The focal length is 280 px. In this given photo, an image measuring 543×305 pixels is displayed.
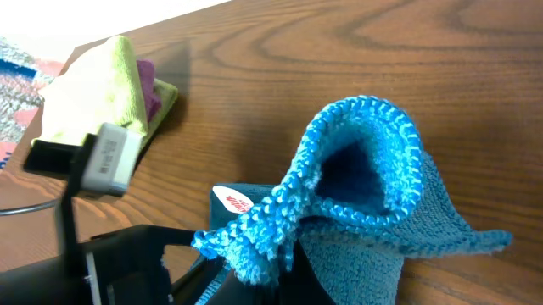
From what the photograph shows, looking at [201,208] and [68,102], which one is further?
[68,102]

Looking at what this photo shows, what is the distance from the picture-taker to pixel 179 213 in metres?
0.29

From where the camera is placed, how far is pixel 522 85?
0.18 m

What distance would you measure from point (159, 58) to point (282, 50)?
239mm

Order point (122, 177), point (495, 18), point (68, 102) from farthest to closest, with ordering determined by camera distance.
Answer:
point (68, 102) → point (495, 18) → point (122, 177)

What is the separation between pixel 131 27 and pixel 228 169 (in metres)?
0.46

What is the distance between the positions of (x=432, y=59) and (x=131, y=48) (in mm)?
331

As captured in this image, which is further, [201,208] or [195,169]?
[195,169]

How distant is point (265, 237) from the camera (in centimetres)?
7.0

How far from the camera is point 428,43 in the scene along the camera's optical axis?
0.23 m

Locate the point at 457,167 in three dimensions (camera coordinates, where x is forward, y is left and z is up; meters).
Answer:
(0.184, -0.127, -0.011)

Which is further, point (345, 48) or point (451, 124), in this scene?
point (345, 48)

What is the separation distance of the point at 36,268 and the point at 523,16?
0.35m

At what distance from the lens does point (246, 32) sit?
359mm

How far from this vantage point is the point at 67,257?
0.14 meters

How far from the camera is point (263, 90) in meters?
0.30

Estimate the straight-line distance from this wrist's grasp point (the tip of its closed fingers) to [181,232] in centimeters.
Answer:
10.2

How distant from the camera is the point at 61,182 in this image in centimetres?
43.5

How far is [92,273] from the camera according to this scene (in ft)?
0.40

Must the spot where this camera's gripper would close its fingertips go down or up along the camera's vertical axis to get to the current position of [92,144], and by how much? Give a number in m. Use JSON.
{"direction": "up", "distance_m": 0.039}

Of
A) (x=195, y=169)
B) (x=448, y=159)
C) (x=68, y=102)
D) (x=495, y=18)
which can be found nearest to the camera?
(x=448, y=159)

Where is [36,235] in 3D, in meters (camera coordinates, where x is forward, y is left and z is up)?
(0.411, 0.352, -0.127)

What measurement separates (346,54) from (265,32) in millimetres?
121

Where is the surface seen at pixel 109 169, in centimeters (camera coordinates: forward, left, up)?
(15.8, 9.2, -1.1)

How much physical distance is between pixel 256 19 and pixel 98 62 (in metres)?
0.20

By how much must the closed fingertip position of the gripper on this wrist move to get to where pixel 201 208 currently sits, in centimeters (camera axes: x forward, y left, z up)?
(18.3, 6.8, -2.3)

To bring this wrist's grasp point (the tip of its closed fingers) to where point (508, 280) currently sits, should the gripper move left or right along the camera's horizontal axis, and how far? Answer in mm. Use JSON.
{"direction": "right", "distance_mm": 133}
